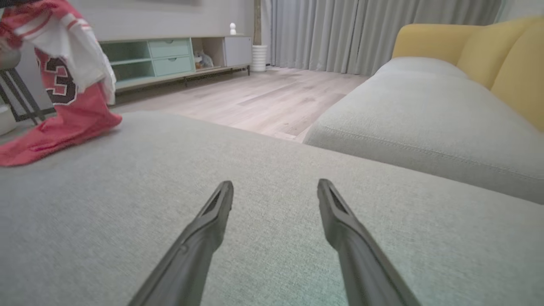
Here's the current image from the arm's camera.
the surface at (x=121, y=197) depth (from camera): 21 cm
shallower of the surface at (x=415, y=14) and the low TV cabinet located at (x=170, y=55): The low TV cabinet located at (x=170, y=55)
measured depth of the garment located at (x=63, y=106): 30 cm
depth excess of the surface at (x=169, y=32) over the surface at (x=58, y=179): 196 cm
the surface at (x=427, y=26) observed depth: 206 cm
the surface at (x=369, y=55) vs the surface at (x=111, y=259) nearer camera: The surface at (x=111, y=259)
the low TV cabinet located at (x=170, y=55) → the garment located at (x=63, y=106) length: 201 cm
direct distance the surface at (x=369, y=55)–the surface at (x=121, y=197): 364 cm
